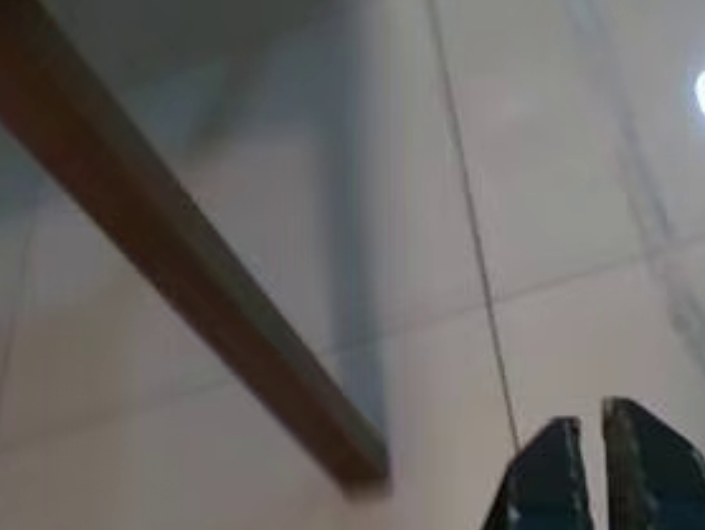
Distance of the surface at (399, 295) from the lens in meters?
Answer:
~1.025 m.
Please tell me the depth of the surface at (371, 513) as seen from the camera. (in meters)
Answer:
~0.884 m.
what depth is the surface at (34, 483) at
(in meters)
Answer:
~1.057 m.
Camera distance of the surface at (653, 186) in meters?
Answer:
~0.982 m.
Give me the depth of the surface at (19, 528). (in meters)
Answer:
~1.028 m.
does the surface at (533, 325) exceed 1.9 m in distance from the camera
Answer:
No.
